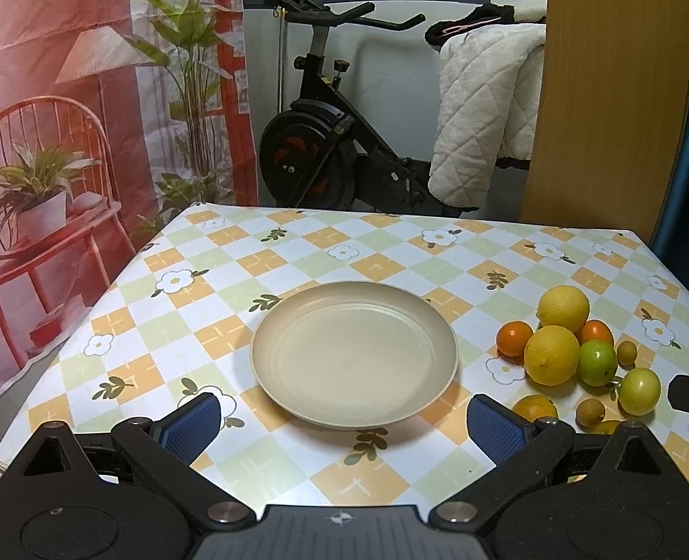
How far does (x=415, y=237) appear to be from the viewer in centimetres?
59.1

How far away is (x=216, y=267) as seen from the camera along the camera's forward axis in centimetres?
52.7

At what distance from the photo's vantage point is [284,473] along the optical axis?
27.7cm

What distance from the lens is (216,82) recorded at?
101.8cm

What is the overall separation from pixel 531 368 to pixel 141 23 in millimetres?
1093

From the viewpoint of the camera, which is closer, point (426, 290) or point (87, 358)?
point (87, 358)

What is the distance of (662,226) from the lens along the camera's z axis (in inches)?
23.83

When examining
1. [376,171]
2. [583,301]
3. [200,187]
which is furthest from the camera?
[376,171]

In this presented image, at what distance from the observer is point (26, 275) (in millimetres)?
701

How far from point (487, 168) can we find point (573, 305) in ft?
2.124

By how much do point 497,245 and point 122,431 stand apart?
1.907 feet

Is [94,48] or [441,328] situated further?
[94,48]

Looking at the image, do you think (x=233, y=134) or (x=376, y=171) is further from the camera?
(x=376, y=171)

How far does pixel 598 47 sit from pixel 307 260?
2.252ft

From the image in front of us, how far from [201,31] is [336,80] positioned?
51.2cm

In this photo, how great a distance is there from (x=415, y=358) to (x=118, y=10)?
1015 mm

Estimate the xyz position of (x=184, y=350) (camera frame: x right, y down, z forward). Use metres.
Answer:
(-0.173, 0.074, 0.391)

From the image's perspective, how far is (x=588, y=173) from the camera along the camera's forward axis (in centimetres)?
67.1

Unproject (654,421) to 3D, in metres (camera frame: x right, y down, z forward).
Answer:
(0.321, 0.138, 0.284)

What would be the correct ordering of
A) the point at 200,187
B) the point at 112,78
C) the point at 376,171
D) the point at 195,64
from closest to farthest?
the point at 112,78, the point at 195,64, the point at 200,187, the point at 376,171

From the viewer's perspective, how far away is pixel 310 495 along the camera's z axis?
26.1cm

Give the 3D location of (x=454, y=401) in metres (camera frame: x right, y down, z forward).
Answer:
(0.102, 0.110, 0.334)

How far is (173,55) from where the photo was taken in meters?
0.861
